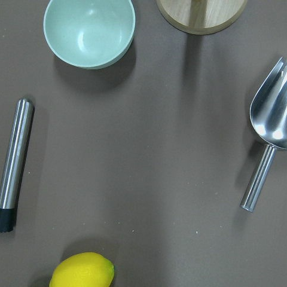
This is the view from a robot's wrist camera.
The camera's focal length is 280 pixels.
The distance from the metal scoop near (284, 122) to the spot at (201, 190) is 157 millimeters.
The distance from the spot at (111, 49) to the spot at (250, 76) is 226 millimeters.
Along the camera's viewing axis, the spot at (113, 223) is 433 millimeters out.
